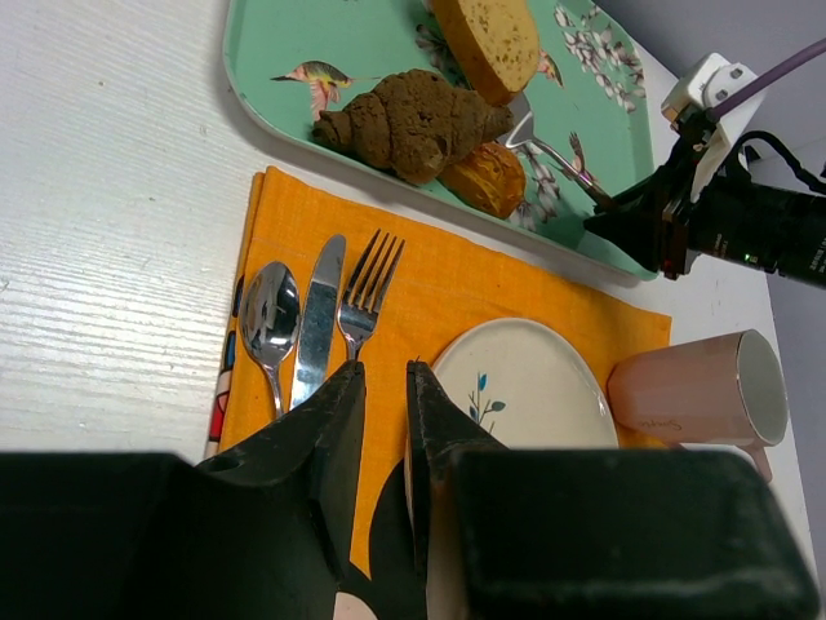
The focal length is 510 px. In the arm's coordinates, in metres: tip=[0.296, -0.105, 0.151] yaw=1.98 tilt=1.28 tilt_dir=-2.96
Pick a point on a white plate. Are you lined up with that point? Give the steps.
White plate: pixel (511, 373)
Where the gripper would land if it went straight down: (235, 414)
Error right in the picture ≈ 0.192 m
Error up in the picture ≈ 0.043 m
Picture right, in the arm's axes = (cos(yaw), sin(yaw)) = (cos(1.98), sin(1.98)) = (-0.398, 0.917)
Picture up, in the arm's axes = (-sin(yaw), cos(yaw)) = (-0.917, -0.398)
Move = error right · picture right + error up · picture up = 0.192 · (-0.398, 0.917) + 0.043 · (-0.917, -0.398) = (-0.116, 0.159) m
Target = tip + move = (0.296, -0.105) + (-0.116, 0.159) = (0.180, 0.054) m
Length of the move = √((-0.116)² + 0.159²) = 0.197 m
Lined up (within 0.02 m)? 0.197 ≥ 0.02, so no
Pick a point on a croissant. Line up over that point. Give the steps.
Croissant: pixel (417, 123)
Where the gripper would land if it went straight down: (235, 414)
Error right in the picture ≈ 0.072 m
Error up in the picture ≈ 0.173 m
Picture right, in the arm's axes = (cos(yaw), sin(yaw)) = (cos(1.98), sin(1.98)) = (-0.398, 0.917)
Picture up, in the arm's axes = (-sin(yaw), cos(yaw)) = (-0.917, -0.398)
Move = error right · picture right + error up · picture up = 0.072 · (-0.398, 0.917) + 0.173 · (-0.917, -0.398) = (-0.187, -0.003) m
Target = tip + move = (0.296, -0.105) + (-0.187, -0.003) = (0.109, -0.108) m
Length of the move = √((-0.187)² + (-0.003)²) = 0.187 m
Lined up to begin with (within 0.02 m)? 0.187 ≥ 0.02, so no
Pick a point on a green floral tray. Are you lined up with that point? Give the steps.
Green floral tray: pixel (300, 57)
Where the gripper would land if it went straight down: (235, 414)
Error right in the picture ≈ 0.012 m
Error up in the picture ≈ 0.221 m
Picture right, in the arm's axes = (cos(yaw), sin(yaw)) = (cos(1.98), sin(1.98)) = (-0.398, 0.917)
Picture up, in the arm's axes = (-sin(yaw), cos(yaw)) = (-0.917, -0.398)
Move = error right · picture right + error up · picture up = 0.012 · (-0.398, 0.917) + 0.221 · (-0.917, -0.398) = (-0.207, -0.077) m
Target = tip + move = (0.296, -0.105) + (-0.207, -0.077) = (0.089, -0.182) m
Length of the move = √((-0.207)² + (-0.077)²) = 0.221 m
Lined up (within 0.02 m)? 0.221 ≥ 0.02, so no
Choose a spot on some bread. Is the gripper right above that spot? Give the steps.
Bread: pixel (492, 35)
Where the gripper would land if it went straight down: (235, 414)
Error right in the picture ≈ 0.140 m
Error up in the picture ≈ 0.283 m
Picture right, in the arm's axes = (cos(yaw), sin(yaw)) = (cos(1.98), sin(1.98)) = (-0.398, 0.917)
Picture up, in the arm's axes = (-sin(yaw), cos(yaw)) = (-0.917, -0.398)
Move = error right · picture right + error up · picture up = 0.140 · (-0.398, 0.917) + 0.283 · (-0.917, -0.398) = (-0.315, 0.016) m
Target = tip + move = (0.296, -0.105) + (-0.315, 0.016) = (-0.019, -0.089) m
Length of the move = √((-0.315)² + 0.016²) = 0.315 m
Lined up (within 0.02 m)? 0.315 ≥ 0.02, so no
